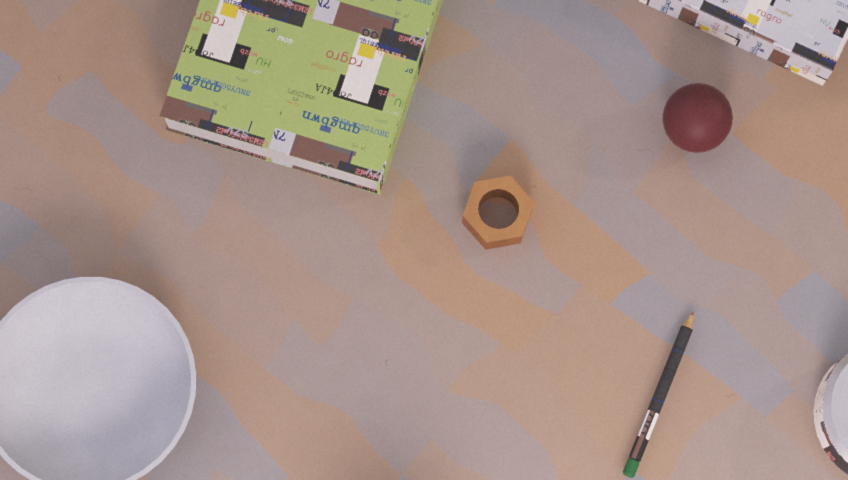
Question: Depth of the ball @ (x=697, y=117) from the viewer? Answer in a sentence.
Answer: I'd estimate 115.7 centimetres.

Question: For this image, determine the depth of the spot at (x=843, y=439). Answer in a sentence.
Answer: The spot at (x=843, y=439) sits about 112.2 centimetres away.

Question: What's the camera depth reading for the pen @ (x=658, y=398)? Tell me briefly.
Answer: Around 115.4 centimetres.

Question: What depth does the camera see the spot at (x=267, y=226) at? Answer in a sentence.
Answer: It's roughly 118.3 centimetres from the lens.

